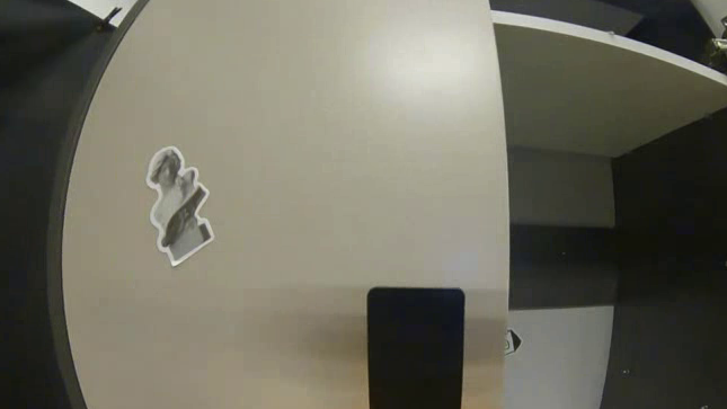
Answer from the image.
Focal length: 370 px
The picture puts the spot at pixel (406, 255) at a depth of 13.8 cm.
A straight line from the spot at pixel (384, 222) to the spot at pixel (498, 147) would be 6.0 cm long.
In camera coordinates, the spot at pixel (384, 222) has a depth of 14.1 cm.
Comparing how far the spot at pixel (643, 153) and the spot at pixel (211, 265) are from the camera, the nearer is the spot at pixel (211, 265).
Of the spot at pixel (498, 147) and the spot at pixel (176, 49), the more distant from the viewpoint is the spot at pixel (176, 49).
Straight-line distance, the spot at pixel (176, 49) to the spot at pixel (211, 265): 14.5 cm.
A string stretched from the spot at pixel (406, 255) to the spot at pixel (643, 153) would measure 36.5 cm.
